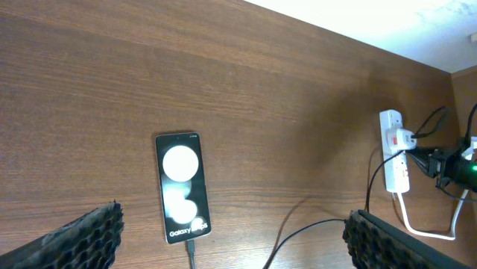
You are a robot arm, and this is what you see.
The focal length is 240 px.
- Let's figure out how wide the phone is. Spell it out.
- Three inches
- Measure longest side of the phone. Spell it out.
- Six inches
